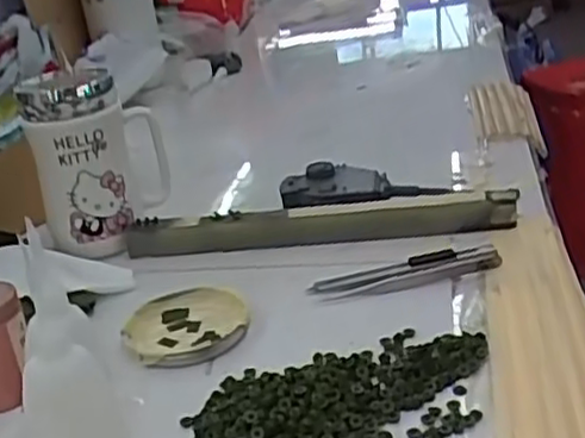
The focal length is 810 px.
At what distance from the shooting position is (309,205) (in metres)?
0.63

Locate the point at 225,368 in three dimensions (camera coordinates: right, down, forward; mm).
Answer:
(-40, 89, 479)

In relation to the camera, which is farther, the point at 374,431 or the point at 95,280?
the point at 95,280

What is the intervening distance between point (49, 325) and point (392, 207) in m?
0.29

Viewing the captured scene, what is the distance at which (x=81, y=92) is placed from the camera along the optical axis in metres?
0.60

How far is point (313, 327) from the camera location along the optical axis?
1.734 feet

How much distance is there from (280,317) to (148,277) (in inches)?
5.04

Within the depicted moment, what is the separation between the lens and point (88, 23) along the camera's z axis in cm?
112.4

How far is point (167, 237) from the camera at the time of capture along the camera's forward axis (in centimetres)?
62.2

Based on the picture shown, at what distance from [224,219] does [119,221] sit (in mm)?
89

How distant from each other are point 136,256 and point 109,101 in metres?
0.12

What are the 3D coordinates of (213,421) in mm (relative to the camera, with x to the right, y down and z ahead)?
(-41, 107, 425)

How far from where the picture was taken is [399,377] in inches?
17.22

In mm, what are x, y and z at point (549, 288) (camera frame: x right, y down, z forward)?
(161, 44, 503)

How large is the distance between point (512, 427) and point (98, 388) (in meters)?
0.21

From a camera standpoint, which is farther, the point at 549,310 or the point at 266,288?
the point at 266,288

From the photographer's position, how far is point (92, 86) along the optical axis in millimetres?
606

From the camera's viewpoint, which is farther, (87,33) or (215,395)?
(87,33)

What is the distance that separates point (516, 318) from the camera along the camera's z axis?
477 mm

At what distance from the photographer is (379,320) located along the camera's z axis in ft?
1.77

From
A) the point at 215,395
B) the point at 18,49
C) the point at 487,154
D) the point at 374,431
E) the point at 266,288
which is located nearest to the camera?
the point at 374,431

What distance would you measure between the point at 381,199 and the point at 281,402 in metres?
0.24

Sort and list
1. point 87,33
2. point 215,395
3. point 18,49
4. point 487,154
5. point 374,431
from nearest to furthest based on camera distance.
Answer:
point 374,431
point 215,395
point 487,154
point 18,49
point 87,33
